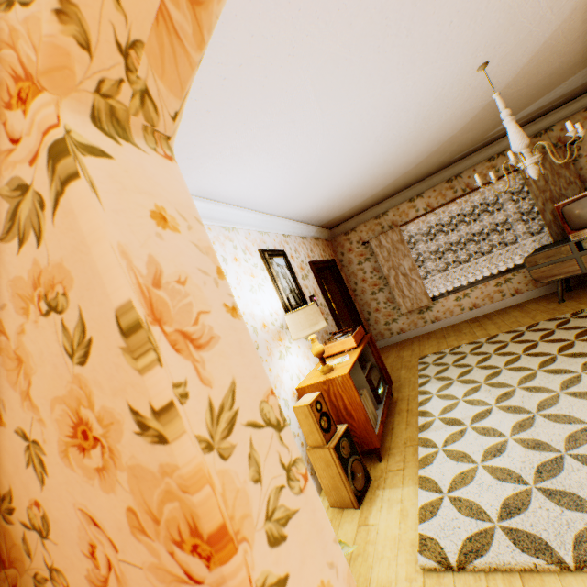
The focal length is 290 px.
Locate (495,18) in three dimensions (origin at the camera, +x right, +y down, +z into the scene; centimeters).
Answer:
(155, -210, 224)

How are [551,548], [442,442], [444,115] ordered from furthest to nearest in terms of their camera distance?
[444,115], [442,442], [551,548]

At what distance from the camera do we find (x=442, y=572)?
1753 mm

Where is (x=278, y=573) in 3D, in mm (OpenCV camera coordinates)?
(-26, 489, 512)

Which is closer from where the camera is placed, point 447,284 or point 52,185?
point 52,185

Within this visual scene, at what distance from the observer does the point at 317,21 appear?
1.63 meters

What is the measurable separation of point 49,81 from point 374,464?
11.5 feet

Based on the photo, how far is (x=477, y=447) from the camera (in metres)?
2.58

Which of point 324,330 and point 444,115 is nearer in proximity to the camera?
point 444,115

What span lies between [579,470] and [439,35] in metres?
3.20

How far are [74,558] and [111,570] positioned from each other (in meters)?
0.12

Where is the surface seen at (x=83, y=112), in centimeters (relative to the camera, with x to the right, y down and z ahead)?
(-39, -33, 54)

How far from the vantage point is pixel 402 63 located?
90.1 inches

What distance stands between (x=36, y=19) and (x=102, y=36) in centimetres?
9

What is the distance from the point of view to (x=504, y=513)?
6.26ft

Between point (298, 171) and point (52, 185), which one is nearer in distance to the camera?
point (52, 185)

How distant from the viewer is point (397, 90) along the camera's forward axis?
8.59ft

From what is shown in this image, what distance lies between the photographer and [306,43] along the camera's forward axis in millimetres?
1736

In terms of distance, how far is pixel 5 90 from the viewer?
0.52m

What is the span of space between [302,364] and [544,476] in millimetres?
2330

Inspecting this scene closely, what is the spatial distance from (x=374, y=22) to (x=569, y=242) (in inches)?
201

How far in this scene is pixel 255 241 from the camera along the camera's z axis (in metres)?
3.88

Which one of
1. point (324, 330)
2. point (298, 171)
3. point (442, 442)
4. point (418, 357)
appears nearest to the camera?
point (442, 442)
